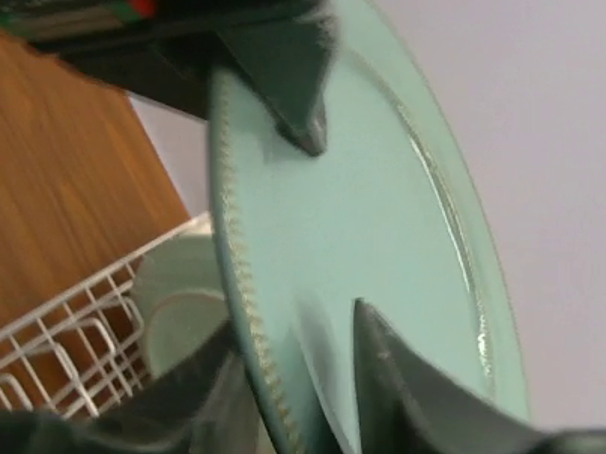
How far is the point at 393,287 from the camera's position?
0.21m

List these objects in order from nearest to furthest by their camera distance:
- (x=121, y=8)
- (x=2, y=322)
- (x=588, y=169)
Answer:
(x=121, y=8)
(x=2, y=322)
(x=588, y=169)

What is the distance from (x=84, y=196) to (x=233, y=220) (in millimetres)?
480

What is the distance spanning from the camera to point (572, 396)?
601 millimetres

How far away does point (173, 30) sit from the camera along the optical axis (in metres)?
0.11

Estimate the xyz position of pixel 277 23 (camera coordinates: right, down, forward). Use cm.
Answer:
(-0.5, -3.7, 10.8)

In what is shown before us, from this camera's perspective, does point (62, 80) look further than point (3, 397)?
Yes

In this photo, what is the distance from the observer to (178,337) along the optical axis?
0.41m

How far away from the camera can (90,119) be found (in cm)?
61.0

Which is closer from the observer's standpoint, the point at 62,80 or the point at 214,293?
the point at 214,293

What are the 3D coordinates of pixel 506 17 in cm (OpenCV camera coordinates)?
(18.5, -19.1, 53.8)

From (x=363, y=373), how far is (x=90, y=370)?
1.230ft

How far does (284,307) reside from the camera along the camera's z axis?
0.12 meters

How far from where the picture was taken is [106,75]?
12.8cm

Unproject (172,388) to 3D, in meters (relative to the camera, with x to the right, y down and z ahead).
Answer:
(-0.019, 0.024, 0.088)

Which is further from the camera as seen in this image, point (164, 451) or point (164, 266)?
point (164, 266)

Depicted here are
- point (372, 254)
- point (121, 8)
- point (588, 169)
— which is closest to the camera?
point (121, 8)

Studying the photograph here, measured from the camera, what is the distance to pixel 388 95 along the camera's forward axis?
0.828ft

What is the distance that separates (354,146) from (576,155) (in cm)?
40.8

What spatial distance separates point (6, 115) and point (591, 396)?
0.62 meters

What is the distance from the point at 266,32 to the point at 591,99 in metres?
0.51

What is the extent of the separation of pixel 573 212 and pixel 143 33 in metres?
0.53

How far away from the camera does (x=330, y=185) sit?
19.1cm
